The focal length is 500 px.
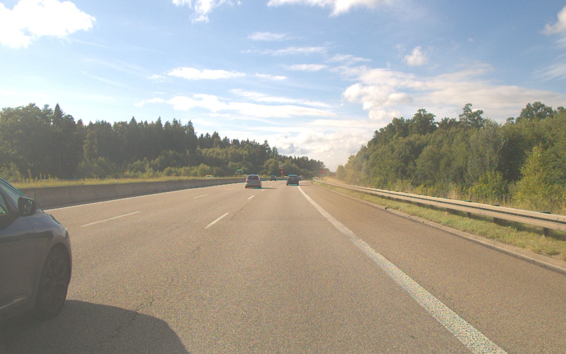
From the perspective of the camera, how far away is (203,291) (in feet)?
22.0

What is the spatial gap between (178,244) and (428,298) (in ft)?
20.3

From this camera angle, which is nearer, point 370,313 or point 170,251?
point 370,313

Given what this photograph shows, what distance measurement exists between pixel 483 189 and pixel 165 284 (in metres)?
32.4

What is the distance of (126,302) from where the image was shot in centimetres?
591

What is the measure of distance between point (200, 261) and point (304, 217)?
33.2 ft

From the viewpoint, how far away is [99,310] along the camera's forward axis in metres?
5.64

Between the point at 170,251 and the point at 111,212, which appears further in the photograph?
the point at 111,212

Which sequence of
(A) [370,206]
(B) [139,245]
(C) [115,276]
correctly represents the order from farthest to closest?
(A) [370,206] → (B) [139,245] → (C) [115,276]

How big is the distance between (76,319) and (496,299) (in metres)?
5.02

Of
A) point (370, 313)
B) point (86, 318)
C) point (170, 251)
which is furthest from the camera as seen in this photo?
point (170, 251)

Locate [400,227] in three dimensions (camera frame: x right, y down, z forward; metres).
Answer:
(3.63, 1.46, 15.43)

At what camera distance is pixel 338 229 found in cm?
1427

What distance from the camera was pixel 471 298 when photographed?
6.51 m

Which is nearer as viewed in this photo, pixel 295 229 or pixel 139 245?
pixel 139 245

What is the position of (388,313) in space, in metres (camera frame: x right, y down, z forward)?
(1.20, 1.49, 5.75)

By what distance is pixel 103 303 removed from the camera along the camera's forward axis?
19.4 feet

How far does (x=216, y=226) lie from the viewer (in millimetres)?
14915

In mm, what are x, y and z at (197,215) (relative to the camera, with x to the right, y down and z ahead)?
(-3217, 1375, 19007)

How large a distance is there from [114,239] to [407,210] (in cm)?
1285

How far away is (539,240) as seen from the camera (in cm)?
1129

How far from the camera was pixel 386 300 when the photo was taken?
6273mm

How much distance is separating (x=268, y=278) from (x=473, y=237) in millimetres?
8066
